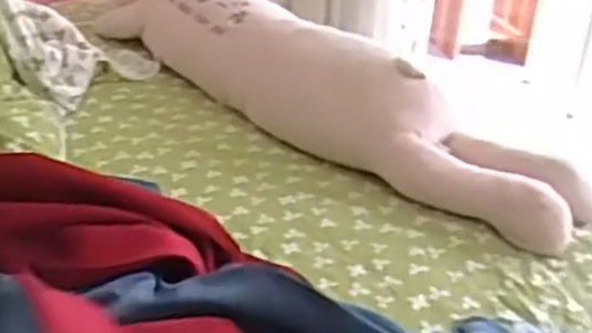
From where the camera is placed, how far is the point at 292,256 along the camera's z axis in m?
1.166

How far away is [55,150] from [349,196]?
48.1 centimetres

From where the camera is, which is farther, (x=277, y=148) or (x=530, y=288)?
(x=277, y=148)

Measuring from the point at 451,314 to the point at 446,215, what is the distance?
0.248m

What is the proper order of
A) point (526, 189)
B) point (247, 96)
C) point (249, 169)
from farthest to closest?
point (247, 96), point (249, 169), point (526, 189)

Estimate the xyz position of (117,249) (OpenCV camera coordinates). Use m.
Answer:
(-0.179, 0.084, 0.844)

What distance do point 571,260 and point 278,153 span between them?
1.678 ft

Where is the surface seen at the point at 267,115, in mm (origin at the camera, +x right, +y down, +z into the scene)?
(-53, -94, 1562)

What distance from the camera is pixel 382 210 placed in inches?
50.97

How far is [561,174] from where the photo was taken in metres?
1.304

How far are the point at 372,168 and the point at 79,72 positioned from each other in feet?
1.927

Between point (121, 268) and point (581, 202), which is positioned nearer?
point (121, 268)

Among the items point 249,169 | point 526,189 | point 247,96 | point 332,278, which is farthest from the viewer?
point 247,96

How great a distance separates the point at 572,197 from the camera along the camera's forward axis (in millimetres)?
1302

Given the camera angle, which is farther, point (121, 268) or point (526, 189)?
point (526, 189)

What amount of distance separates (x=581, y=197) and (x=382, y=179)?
0.302m

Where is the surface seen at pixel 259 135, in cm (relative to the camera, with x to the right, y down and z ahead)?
(-6.5, -5.5, 152.2)

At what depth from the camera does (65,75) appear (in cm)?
155.1

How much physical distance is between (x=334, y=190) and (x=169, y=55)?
2.017 feet

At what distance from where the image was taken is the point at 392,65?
1.385 metres

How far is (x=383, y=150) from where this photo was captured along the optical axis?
138.1 cm

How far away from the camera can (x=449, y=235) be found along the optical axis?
4.039 ft

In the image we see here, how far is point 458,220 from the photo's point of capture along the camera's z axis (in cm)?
126.7
